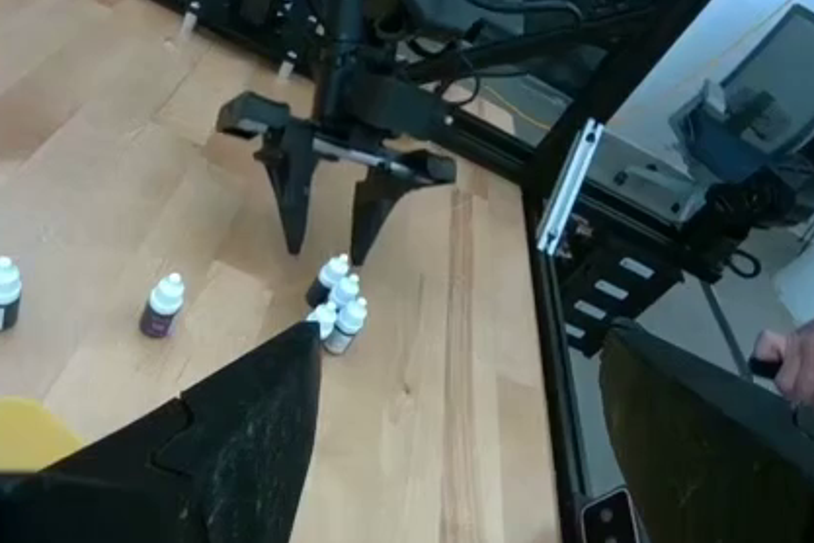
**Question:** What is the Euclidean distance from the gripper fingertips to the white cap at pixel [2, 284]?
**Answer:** Around 0.290 m, I'd say.

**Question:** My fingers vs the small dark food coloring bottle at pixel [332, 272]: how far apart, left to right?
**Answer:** About 0.047 m left.

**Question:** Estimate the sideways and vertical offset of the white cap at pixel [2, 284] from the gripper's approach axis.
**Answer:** You'd move 0.204 m left and 0.073 m down.

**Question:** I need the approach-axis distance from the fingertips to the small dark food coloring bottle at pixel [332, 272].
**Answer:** Estimated 0.305 m.

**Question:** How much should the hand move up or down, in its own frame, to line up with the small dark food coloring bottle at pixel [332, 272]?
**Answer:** Go 0.113 m down.

